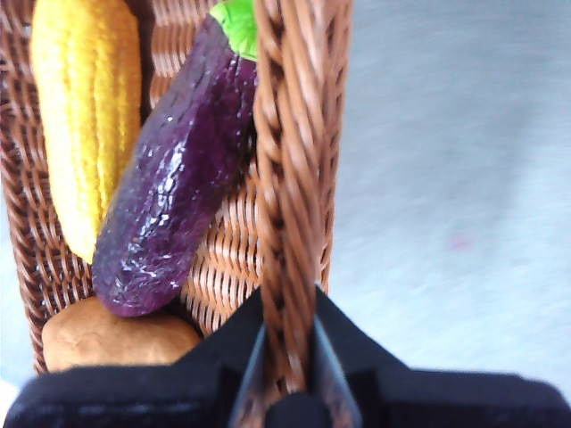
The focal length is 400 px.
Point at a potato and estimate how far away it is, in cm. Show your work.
Position in the image: (111, 338)
Endpoints: (43, 336), (192, 326)
Span in pixels = sqrt((192 - 43)**2 + (336 - 326)**2) = 149 px
Physical span ~ 8.1 cm
Depth = focal length * physical span / span in pixels = 400 * 8.1 / 149 = 21.7 cm
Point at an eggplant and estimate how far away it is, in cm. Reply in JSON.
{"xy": [175, 178], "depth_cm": 15.4}
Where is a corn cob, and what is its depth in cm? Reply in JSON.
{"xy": [86, 117], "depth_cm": 18.8}
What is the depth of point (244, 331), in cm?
9.5
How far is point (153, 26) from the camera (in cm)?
19.5
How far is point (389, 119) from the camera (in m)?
0.276
